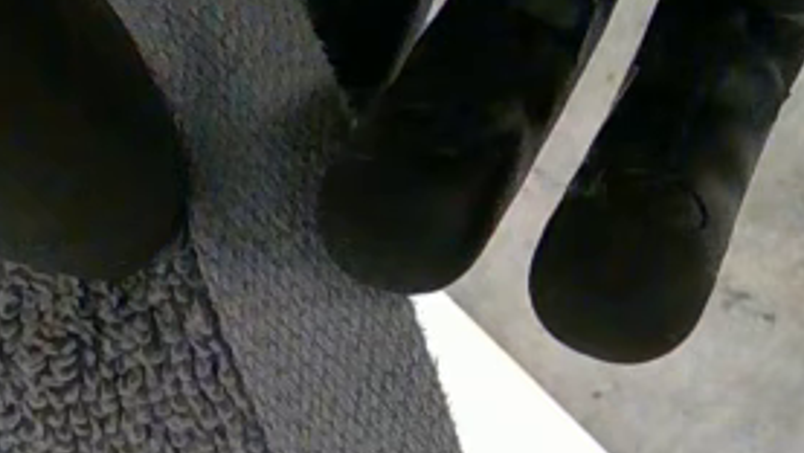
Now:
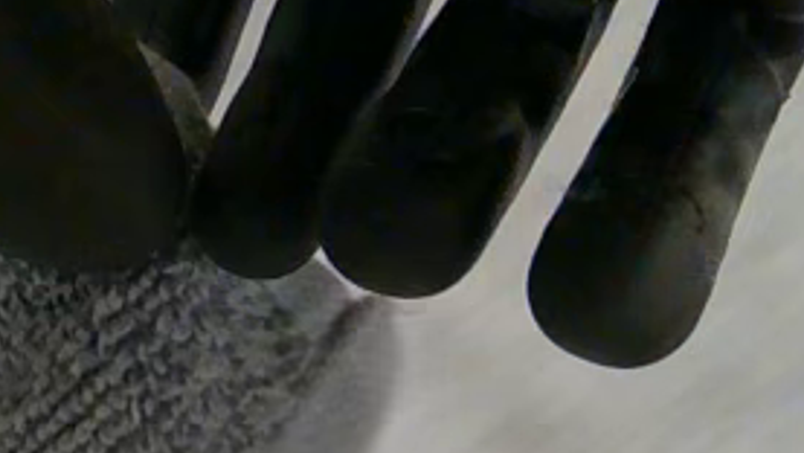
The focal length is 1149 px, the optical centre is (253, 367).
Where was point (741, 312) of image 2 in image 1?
out of view
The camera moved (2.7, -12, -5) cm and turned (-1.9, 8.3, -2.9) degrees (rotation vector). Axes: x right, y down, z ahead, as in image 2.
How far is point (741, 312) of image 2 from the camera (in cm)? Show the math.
Same point in image 1: out of view, so can't triangulate
Depth ≈ 57.4 cm
